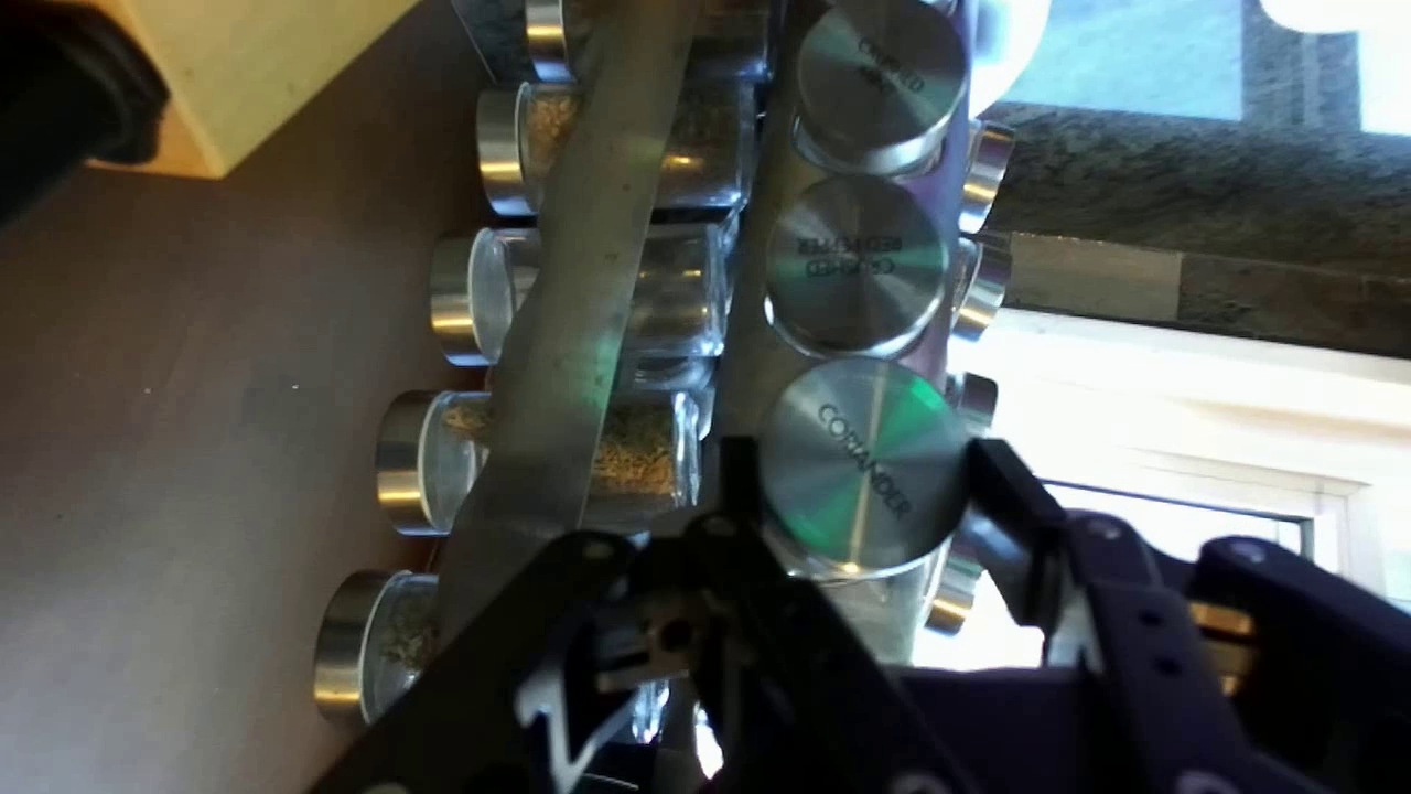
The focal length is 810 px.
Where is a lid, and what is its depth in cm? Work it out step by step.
Location: (884, 70)
Endpoints: (798, 87), (966, 87)
Apparent size = 966 - 798 = 168 px
Actual size ≈ 3.7 cm
Distance from the camera = focal length × actual size / apparent size = 810 × 3.7 / 168 = 17.8 cm
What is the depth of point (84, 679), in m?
0.263
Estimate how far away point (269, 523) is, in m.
0.335
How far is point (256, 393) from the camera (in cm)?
31.7
